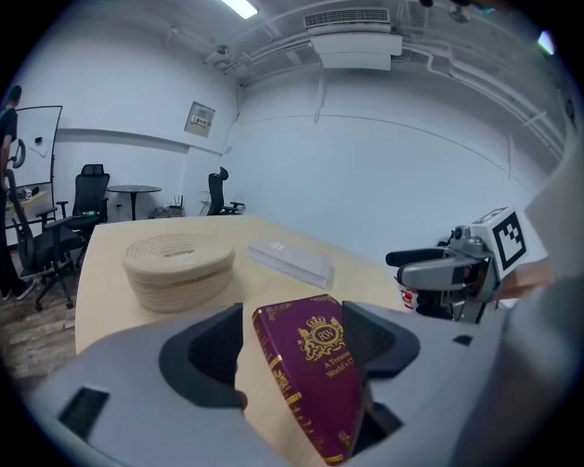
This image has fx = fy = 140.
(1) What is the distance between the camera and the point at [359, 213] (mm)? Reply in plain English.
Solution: The camera is separated from the point at [359, 213] by 1469mm.
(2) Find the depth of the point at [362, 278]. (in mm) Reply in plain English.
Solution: The distance from the camera to the point at [362, 278] is 481mm.
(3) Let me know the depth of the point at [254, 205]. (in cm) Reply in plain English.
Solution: Relative to the camera, the point at [254, 205] sits at a depth of 218.4cm.
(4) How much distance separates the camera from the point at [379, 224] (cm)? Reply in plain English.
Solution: The camera sees the point at [379, 224] at a depth of 138.0cm.
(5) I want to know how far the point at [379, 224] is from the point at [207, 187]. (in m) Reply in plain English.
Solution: The segment joining the point at [379, 224] and the point at [207, 187] has a length of 2.906m.
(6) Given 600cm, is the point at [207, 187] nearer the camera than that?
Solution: Yes.
